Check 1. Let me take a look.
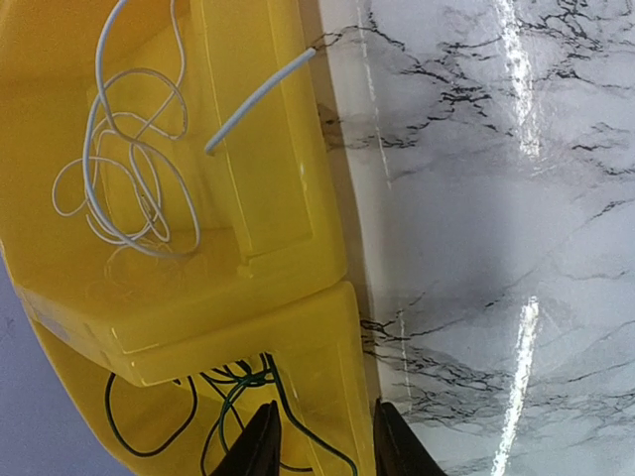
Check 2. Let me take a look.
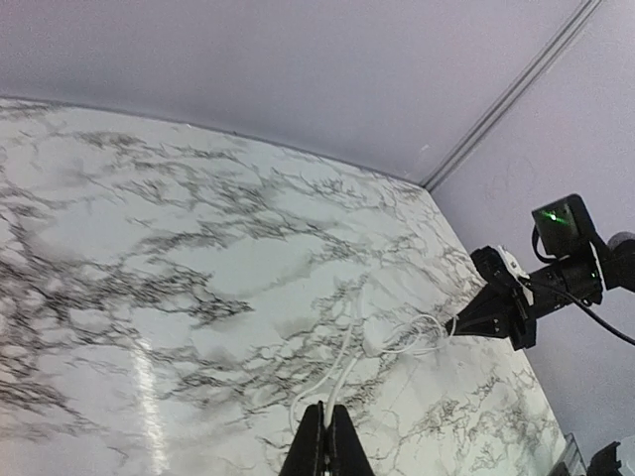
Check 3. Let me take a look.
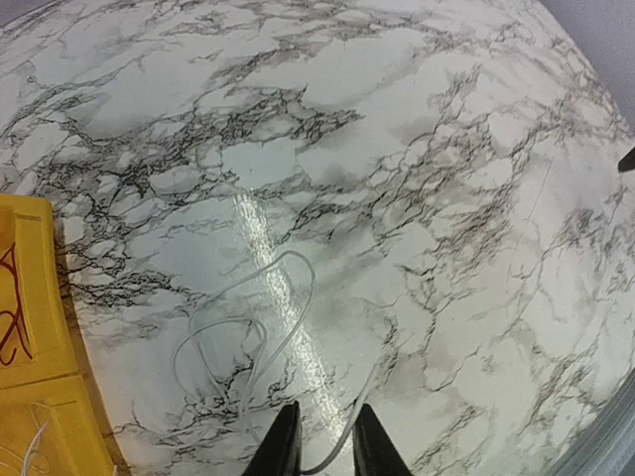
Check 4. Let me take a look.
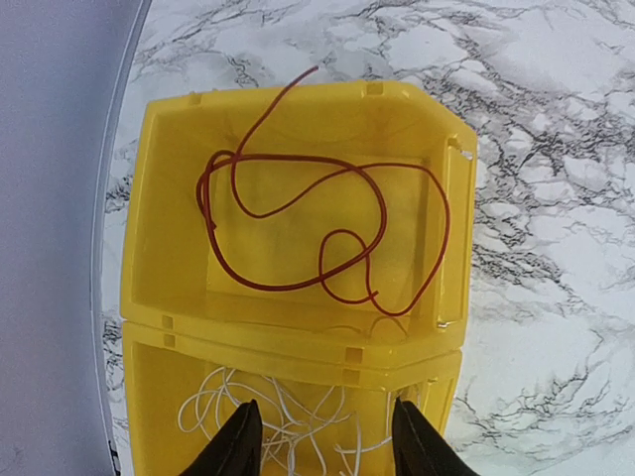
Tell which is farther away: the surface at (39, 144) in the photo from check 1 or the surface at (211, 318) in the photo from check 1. The surface at (39, 144) in the photo from check 1 sits farther back.
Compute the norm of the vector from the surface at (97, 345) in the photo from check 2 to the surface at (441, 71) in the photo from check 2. About 70.4 centimetres apart.
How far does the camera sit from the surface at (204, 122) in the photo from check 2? It's 51.5 centimetres away.
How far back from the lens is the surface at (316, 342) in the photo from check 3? 22.1 centimetres from the camera.
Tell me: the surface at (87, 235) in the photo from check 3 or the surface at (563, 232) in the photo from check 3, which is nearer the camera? The surface at (87, 235) in the photo from check 3 is nearer.
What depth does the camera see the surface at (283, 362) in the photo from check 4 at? It's 13.6 centimetres away.
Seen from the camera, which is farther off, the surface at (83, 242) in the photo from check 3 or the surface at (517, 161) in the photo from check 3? The surface at (517, 161) in the photo from check 3 sits farther back.
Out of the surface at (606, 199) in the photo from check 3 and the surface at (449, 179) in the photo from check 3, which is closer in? the surface at (449, 179) in the photo from check 3
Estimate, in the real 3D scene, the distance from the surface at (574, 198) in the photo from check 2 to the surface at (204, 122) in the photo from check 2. approx 55.5 centimetres
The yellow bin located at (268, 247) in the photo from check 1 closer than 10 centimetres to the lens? Yes
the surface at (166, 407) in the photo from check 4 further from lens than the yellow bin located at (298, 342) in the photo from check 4 Yes
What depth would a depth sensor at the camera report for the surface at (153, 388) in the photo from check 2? The camera is 23.3 centimetres from the surface at (153, 388) in the photo from check 2.
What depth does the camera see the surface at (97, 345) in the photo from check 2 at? Close to 22.6 centimetres.
